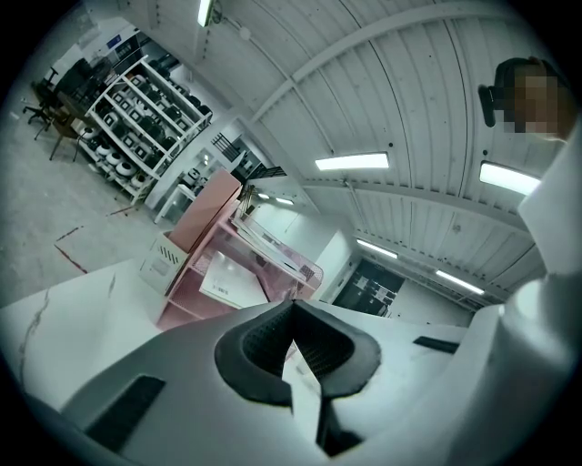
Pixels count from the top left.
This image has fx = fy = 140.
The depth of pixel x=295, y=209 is 4.84m.
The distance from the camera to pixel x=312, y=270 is 0.33m.
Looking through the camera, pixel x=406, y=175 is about 1.59m away.
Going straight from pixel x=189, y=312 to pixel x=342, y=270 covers 4.20m.
